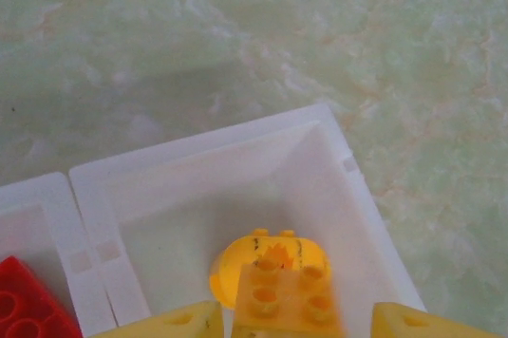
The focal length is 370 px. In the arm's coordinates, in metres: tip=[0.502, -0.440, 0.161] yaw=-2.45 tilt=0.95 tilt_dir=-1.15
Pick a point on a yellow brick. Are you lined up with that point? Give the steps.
Yellow brick: at (278, 337)
Where the gripper would land if lowered straight down: (293, 297)
Offset right in the image ≈ -0.004 m
Offset up in the image ≈ -0.010 m
Image right, in the arm's axes = (cos(yaw), sin(yaw)) = (cos(-2.45), sin(-2.45)) = (-0.770, -0.638)
Image up, in the arm's axes = (-sin(yaw), cos(yaw)) = (0.638, -0.770)
Move = offset right × image right + offset up × image up = -0.004 × (-0.770, -0.638) + (-0.010) × (0.638, -0.770) = (-0.003, 0.010) m
New position = tip + move = (0.502, -0.440) + (-0.003, 0.010) = (0.499, -0.430) m
Distance to move = √((-0.003)² + 0.010²) = 0.010 m
Lined up (within 0.02 m)? 0.010 < 0.02, so yes
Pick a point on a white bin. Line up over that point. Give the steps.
White bin: at (335, 157)
Where the gripper would land if lowered straight down: (293, 297)
Offset right in the image ≈ 0.040 m
Offset up in the image ≈ 0.072 m
Image right, in the arm's axes = (cos(yaw), sin(yaw)) = (cos(-2.45), sin(-2.45)) = (-0.770, -0.638)
Image up, in the arm's axes = (-sin(yaw), cos(yaw)) = (0.638, -0.770)
Move = offset right × image right + offset up × image up = 0.040 × (-0.770, -0.638) + 0.072 × (0.638, -0.770) = (0.015, -0.081) m
New position = tip + move = (0.502, -0.440) + (0.015, -0.081) = (0.517, -0.521) m
Distance to move = √(0.015² + (-0.081)²) = 0.082 m
Lined up before the move (within 0.02 m)? 0.082 ≥ 0.02, so no
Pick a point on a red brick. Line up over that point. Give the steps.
Red brick: at (23, 324)
Where the gripper would land if lowered straight down: (293, 297)
Offset right in the image ≈ -0.087 m
Offset up in the image ≈ -0.007 m
Image right, in the arm's axes = (cos(yaw), sin(yaw)) = (cos(-2.45), sin(-2.45)) = (-0.770, -0.638)
Image up, in the arm's axes = (-sin(yaw), cos(yaw)) = (0.638, -0.770)
Move = offset right × image right + offset up × image up = -0.087 × (-0.770, -0.638) + (-0.007) × (0.638, -0.770) = (0.063, 0.061) m
New position = tip + move = (0.502, -0.440) + (0.063, 0.061) = (0.565, -0.379) m
Distance to move = √(0.063² + 0.061²) = 0.088 m
Lined up before the move (within 0.02 m)? 0.088 ≥ 0.02, so no
